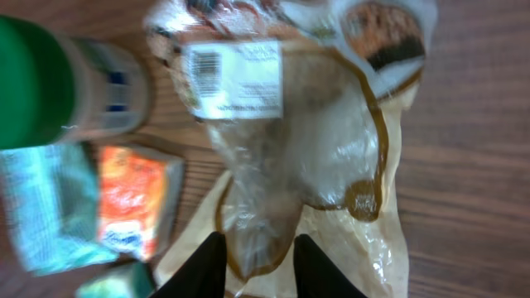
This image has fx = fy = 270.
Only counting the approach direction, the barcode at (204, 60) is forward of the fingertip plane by 6.9 cm.
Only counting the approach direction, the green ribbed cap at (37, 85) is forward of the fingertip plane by 5.0 cm.
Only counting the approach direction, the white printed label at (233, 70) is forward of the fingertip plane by 6.6 cm.
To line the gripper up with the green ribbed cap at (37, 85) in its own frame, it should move 10.3 cm to the left and 4.6 cm up.
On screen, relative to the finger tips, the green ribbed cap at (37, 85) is higher.
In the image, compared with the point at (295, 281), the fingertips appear higher.
